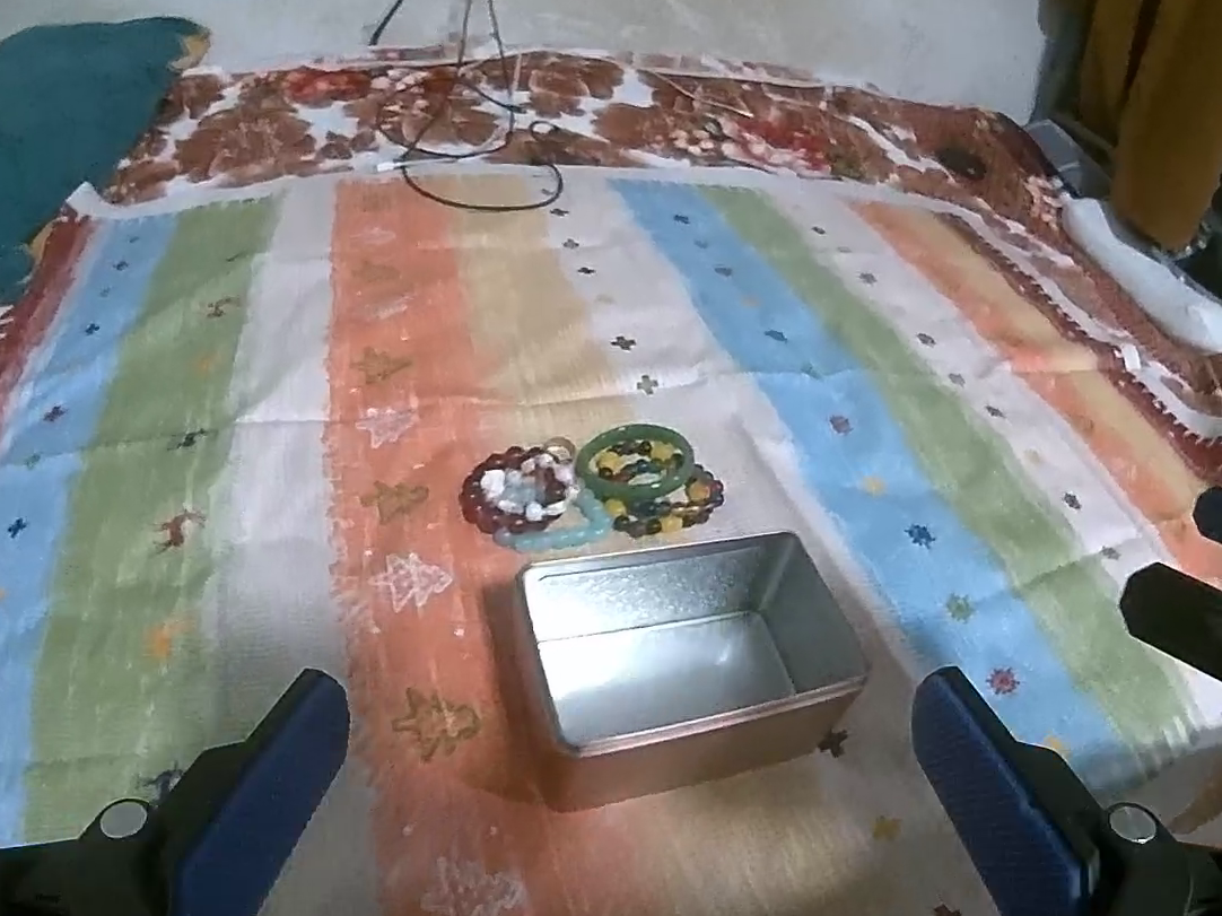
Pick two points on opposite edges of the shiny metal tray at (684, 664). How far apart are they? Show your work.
Real span: about 11.0 cm
Edges: (669, 546), (714, 777)
Span in the image = sqrt((714 - 669)^2 + (777 - 546)^2) = 235 px
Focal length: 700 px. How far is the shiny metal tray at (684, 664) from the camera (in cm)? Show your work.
Distance from the camera = focal length * real span / span in the image = 700 * 11.0 / 235 = 32.8 cm
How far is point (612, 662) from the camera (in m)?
0.346
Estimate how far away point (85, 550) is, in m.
0.323
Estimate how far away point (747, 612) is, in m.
0.378
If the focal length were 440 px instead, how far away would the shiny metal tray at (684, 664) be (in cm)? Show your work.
Distance from the camera = focal length * real span / span in the image = 440 * 11.0 / 235 = 20.6 cm
